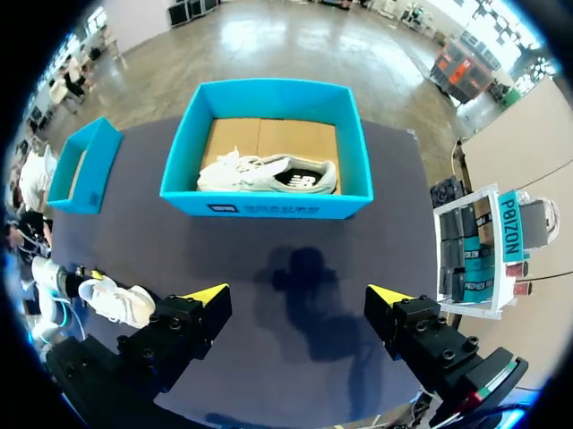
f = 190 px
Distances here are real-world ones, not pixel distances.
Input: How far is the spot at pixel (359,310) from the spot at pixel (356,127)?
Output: 41.0 cm
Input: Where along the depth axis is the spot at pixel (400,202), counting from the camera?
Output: 47.1 cm
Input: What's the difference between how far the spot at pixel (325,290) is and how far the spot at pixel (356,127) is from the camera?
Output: 5.4 cm
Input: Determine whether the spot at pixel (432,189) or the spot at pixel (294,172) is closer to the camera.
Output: the spot at pixel (294,172)
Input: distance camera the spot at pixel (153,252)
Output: 36.2 cm
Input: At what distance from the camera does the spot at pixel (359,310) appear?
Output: 39.4 cm
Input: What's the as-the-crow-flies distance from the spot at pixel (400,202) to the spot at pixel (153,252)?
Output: 66.8 cm
